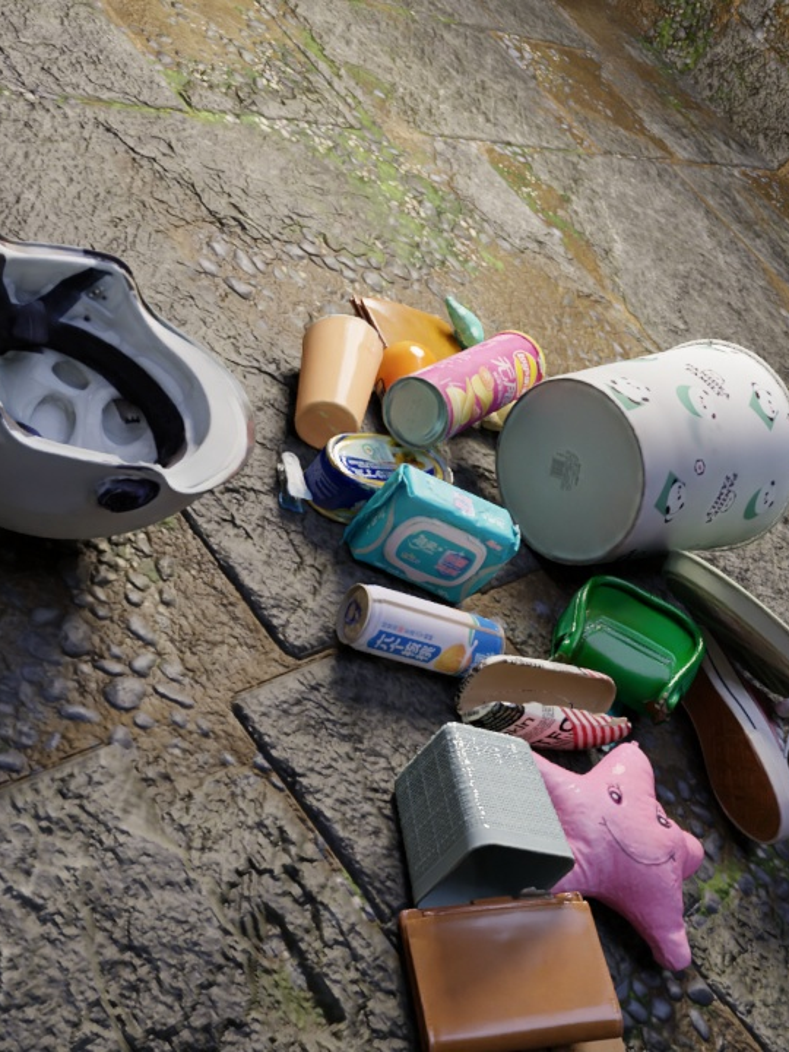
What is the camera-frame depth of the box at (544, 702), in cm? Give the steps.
Edges: (458, 694), (630, 723)
Actual size across the line of sight ≈ 14.5 cm
Apparent size = sqrt((630 - 458)^2 + (723 - 694)^2) = 174 px
Focal length ≈ 1340 px
Distance from the camera = focal length * actual size / apparent size = 1340 * 14.5 / 174 = 111.7 cm
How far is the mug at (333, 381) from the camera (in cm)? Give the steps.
Edges: (338, 313), (322, 447)
Actual size across the line of sight ≈ 12.5 cm
Apparent size = sqrt((338 - 322)^2 + (447 - 313)^2) = 135 px
Distance from the camera = focal length * actual size / apparent size = 1340 * 12.5 / 135 = 124.1 cm
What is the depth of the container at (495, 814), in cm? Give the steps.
Edges: (459, 722), (459, 905)
Actual size across the line of sight ≈ 13.0 cm
Apparent size = 905 - 722 = 183 px
Distance from the camera = focal length * actual size / apparent size = 1340 * 13.0 / 183 = 95.2 cm
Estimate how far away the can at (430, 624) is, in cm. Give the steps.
Edges: (340, 606), (501, 654)
Actual size across the line of sight ≈ 13.6 cm
Apparent size = sqrt((501 - 340)^2 + (654 - 606)^2) = 168 px
Distance from the camera = focal length * actual size / apparent size = 1340 * 13.6 / 168 = 108.5 cm
